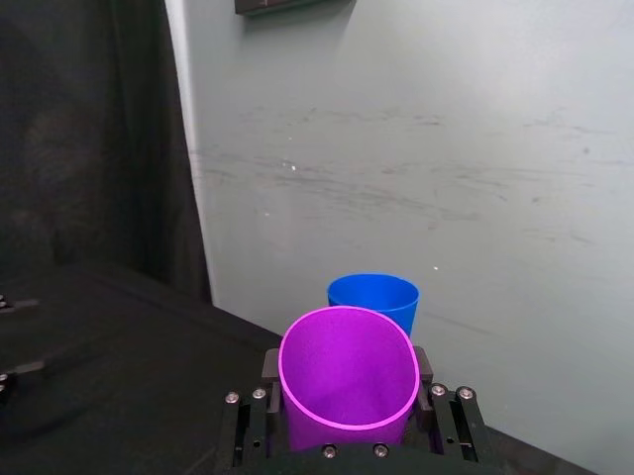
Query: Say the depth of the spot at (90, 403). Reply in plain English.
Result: Estimated at 0.412 m.
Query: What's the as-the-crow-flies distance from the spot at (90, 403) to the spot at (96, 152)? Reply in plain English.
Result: Straight line: 0.547 m.
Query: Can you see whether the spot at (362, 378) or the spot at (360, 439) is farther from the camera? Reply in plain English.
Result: The spot at (362, 378) is farther.
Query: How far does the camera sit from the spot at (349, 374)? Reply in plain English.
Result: That's 0.173 m.
